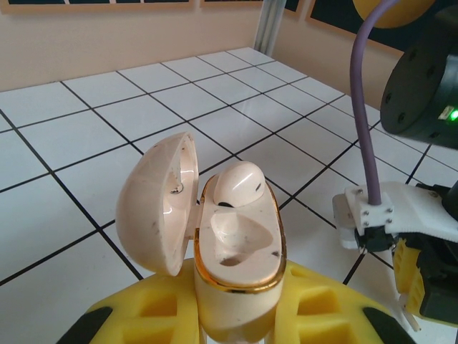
(1) Relative to the camera, where is the seated earbud? Axes are x forward, y right, z up; units are centimeters.
Solution: [8.2, 0.4, -0.3]
(2) Estimate where the lid is relative to the camera in 3D, returning x, y, z in centimeters with axes x forward, y right, z up.
Solution: [6.6, -1.7, -0.8]
